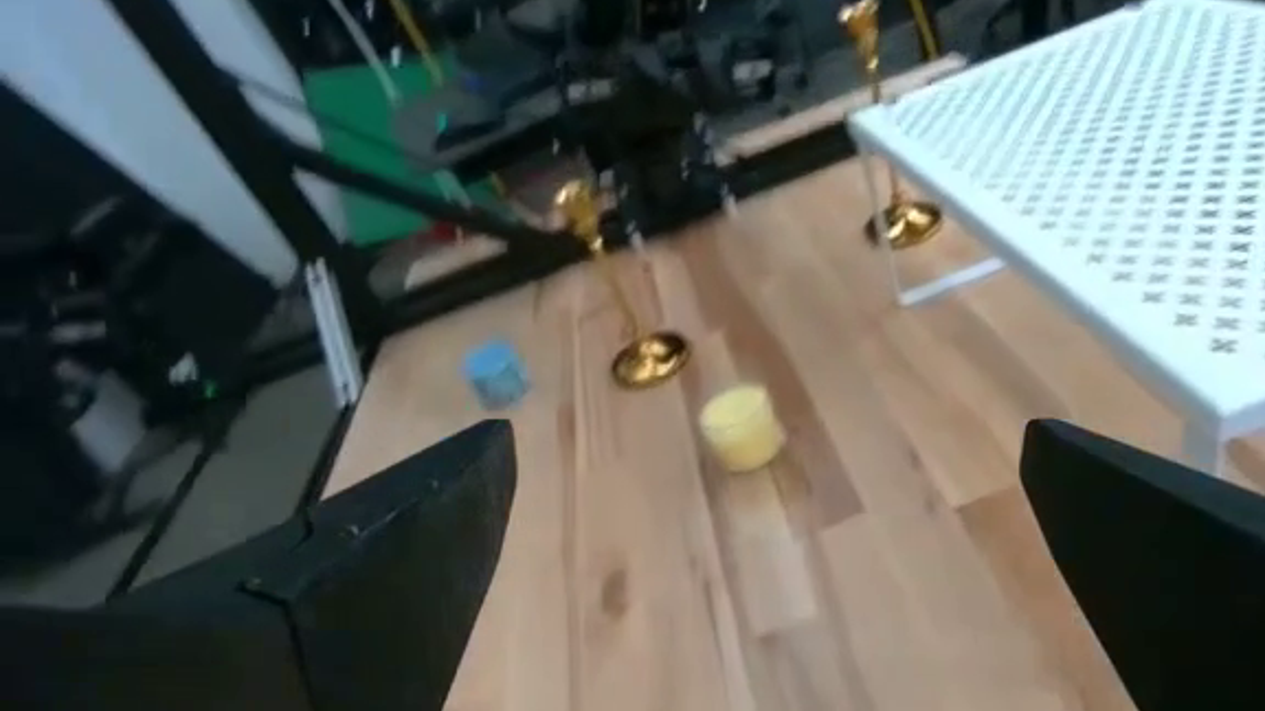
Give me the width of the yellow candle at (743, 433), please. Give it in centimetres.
4.4 centimetres.
